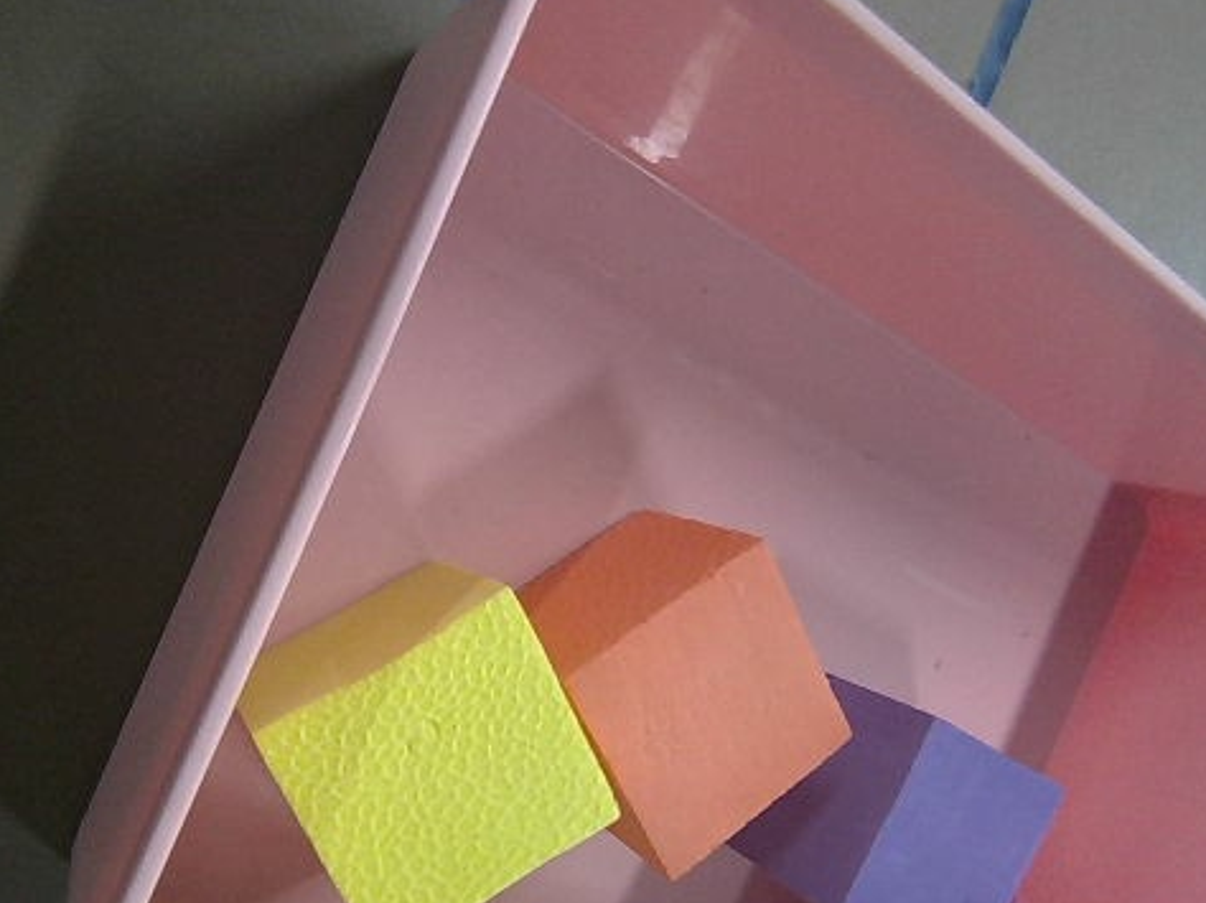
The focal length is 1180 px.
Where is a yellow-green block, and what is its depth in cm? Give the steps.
Position in the image: (423, 746)
Edges: (303, 823), (556, 680)
Span in pixels = sqrt((556 - 303)**2 + (823 - 680)**2) = 291 px
Physical span ~ 6.0 cm
Depth = focal length * physical span / span in pixels = 1180 * 6.0 / 291 = 24.3 cm
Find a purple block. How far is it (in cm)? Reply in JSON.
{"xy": [909, 838], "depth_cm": 32.0}
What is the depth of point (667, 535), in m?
0.306
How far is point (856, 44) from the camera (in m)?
0.226
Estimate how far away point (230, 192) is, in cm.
27.0
